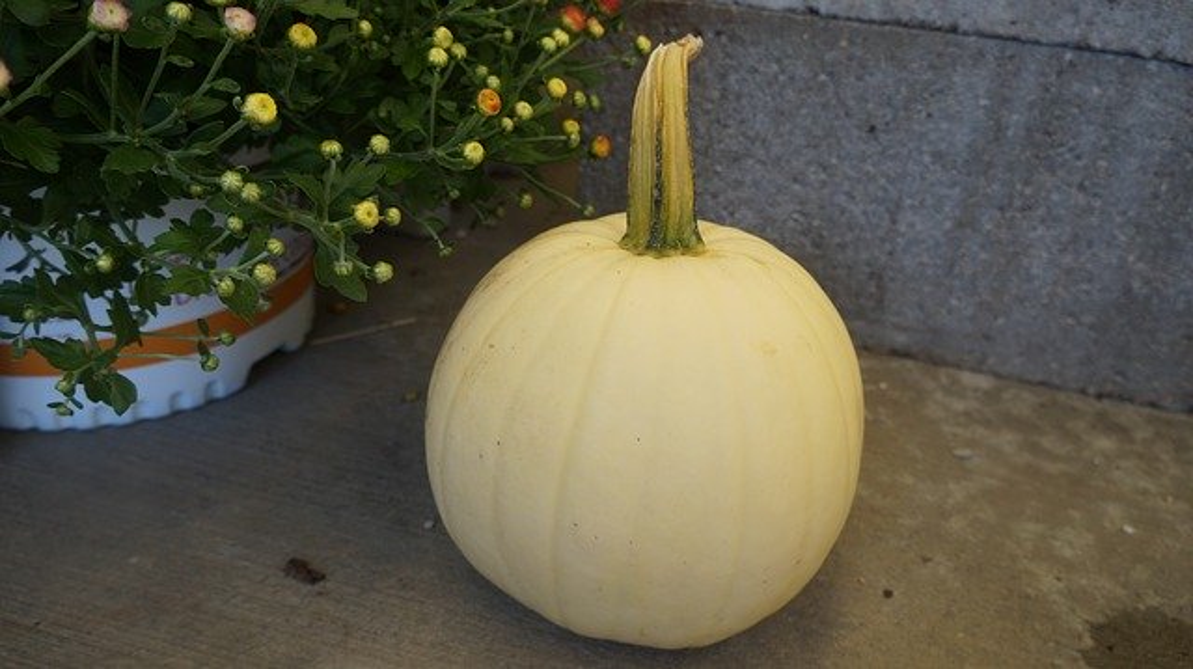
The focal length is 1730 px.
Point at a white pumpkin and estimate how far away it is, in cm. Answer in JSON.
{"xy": [645, 433], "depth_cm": 74.9}
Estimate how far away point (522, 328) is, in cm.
77.9
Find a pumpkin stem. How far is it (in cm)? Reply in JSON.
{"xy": [662, 157], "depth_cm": 79.7}
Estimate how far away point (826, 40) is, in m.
1.023
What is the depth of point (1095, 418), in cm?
104.9
